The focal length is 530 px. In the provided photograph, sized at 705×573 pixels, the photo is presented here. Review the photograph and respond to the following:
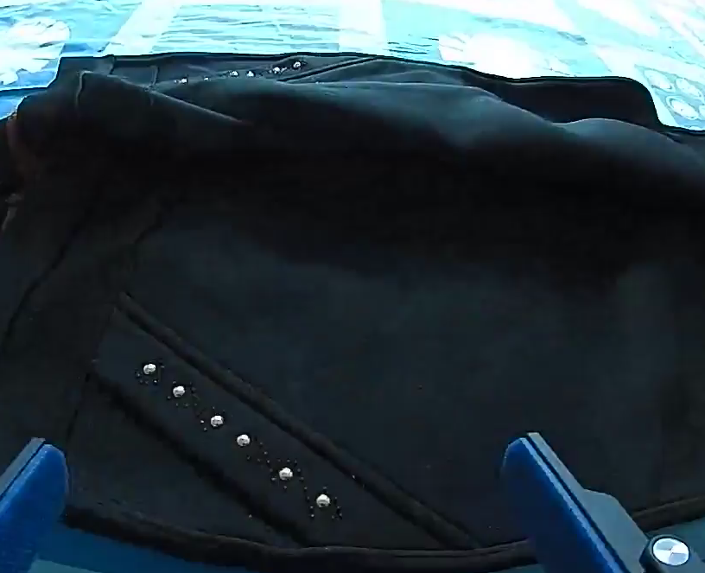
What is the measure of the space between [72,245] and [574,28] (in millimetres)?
531

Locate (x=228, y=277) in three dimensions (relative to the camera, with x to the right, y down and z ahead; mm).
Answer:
(-50, -4, 212)

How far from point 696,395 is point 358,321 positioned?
165mm

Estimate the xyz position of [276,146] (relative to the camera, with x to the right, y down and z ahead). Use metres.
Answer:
(-0.035, -0.066, 0.242)

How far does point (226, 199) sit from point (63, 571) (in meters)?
0.174

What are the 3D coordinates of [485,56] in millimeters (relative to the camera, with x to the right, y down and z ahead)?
(114, -187, 399)

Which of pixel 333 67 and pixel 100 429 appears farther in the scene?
pixel 333 67

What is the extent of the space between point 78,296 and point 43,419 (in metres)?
0.054

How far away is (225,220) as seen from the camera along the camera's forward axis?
22.9 cm

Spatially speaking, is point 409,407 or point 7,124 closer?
point 409,407

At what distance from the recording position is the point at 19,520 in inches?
3.05

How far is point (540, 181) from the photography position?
260 mm

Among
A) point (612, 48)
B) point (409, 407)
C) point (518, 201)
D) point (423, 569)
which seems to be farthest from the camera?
point (612, 48)

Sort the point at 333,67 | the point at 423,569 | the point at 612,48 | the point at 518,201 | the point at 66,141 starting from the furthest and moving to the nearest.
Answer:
the point at 612,48
the point at 333,67
the point at 518,201
the point at 66,141
the point at 423,569

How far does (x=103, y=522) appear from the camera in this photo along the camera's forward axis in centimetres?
14.5

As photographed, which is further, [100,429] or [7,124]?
[7,124]

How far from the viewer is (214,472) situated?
16.3cm

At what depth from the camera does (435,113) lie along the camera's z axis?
0.261 meters

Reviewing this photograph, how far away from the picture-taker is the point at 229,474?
162 millimetres

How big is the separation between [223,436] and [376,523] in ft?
0.193

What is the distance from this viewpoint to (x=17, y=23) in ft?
1.271

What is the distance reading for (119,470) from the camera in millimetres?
158

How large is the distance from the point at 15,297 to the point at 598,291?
263 mm
